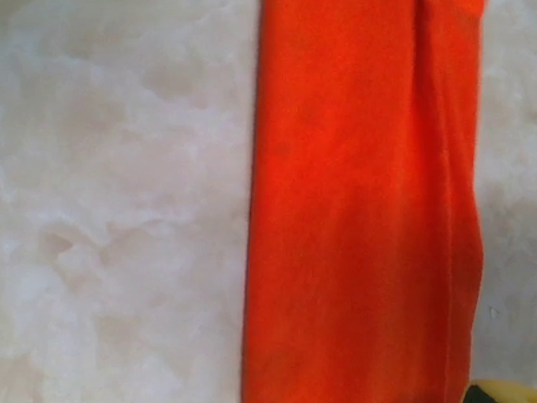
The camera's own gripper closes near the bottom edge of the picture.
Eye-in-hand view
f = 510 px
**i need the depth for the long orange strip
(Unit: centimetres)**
around 27.2 cm

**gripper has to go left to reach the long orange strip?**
no

